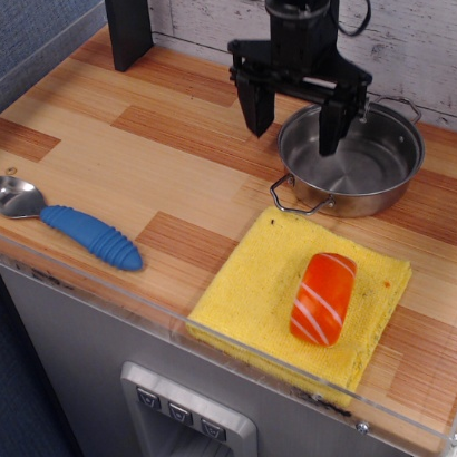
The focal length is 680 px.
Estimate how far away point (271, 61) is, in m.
0.443
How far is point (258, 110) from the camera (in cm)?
47.8
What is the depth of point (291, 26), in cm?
41.4
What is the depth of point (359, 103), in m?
0.439
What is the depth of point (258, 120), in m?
0.484
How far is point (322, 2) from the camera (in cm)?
40.8
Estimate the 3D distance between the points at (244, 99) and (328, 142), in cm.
6.5
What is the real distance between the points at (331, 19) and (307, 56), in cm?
3.4
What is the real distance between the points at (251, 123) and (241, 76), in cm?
3.9
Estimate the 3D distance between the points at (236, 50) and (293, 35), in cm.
5.2
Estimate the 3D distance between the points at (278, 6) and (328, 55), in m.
0.057
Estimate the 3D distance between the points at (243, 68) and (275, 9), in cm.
6.8
